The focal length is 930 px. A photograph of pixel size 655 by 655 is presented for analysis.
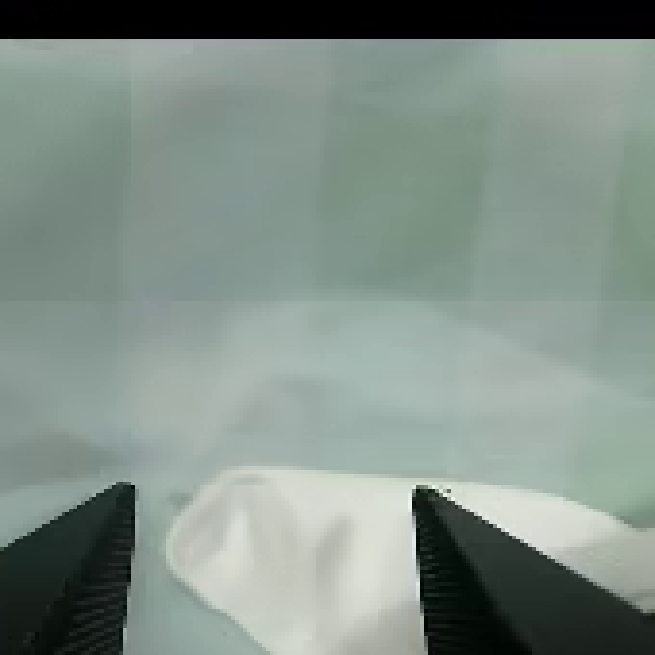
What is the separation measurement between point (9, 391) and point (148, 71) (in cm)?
6.1

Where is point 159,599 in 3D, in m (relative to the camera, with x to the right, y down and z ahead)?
(-0.033, 0.054, 0.181)

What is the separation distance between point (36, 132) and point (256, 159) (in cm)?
4.1

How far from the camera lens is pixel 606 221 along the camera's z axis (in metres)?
0.221

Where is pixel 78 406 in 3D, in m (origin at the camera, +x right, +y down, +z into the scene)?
(-0.045, 0.014, 0.167)

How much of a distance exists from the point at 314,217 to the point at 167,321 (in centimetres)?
3.6

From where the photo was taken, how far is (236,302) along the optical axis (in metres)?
0.180

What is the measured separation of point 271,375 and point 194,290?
0.025m

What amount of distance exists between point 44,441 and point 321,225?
2.67 inches

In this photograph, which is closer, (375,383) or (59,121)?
(59,121)

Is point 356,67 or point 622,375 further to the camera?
point 622,375

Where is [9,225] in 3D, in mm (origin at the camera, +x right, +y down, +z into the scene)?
(-54, -17, 156)

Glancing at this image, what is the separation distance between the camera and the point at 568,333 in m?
0.221

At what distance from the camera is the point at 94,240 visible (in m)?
0.164

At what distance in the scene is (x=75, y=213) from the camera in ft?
0.529

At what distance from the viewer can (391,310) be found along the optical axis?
7.75 inches

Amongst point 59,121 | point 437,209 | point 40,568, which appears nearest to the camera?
point 40,568

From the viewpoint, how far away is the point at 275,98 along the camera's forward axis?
0.176 metres

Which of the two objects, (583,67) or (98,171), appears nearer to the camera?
(98,171)

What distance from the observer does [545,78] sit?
8.09 inches

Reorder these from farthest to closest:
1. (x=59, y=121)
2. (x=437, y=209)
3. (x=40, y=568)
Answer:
(x=437, y=209), (x=59, y=121), (x=40, y=568)

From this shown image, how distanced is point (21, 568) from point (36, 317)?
8.3 centimetres

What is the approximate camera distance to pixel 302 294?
186mm
